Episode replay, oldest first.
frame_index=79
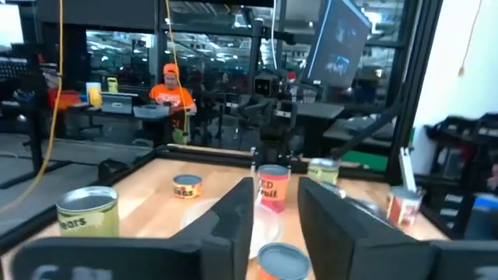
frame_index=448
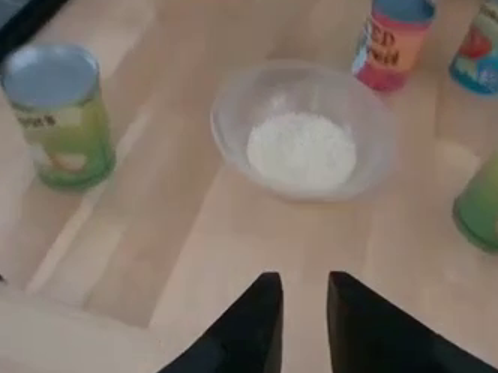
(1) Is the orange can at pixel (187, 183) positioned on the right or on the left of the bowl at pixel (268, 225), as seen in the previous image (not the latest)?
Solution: Left
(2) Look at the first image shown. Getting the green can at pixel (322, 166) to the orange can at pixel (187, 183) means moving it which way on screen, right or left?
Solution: Left
